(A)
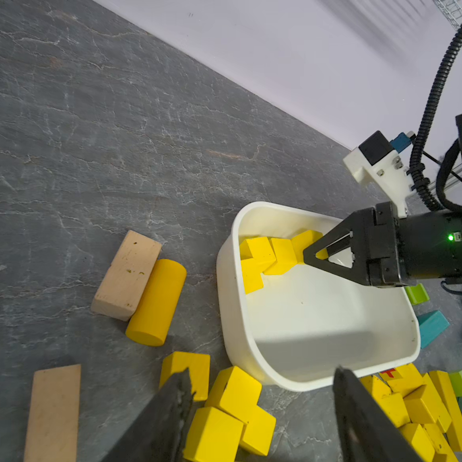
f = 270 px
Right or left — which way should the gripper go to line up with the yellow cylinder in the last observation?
left

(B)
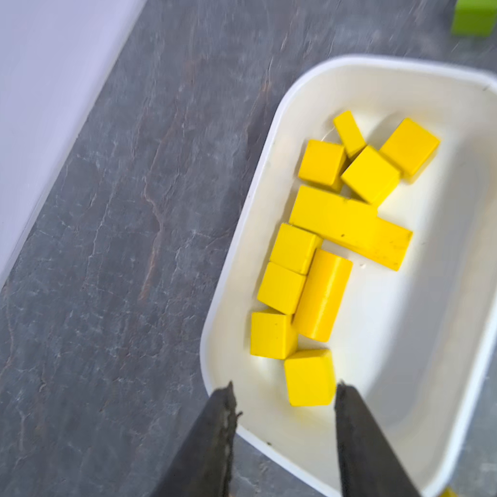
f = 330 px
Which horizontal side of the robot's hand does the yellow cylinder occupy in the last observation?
right

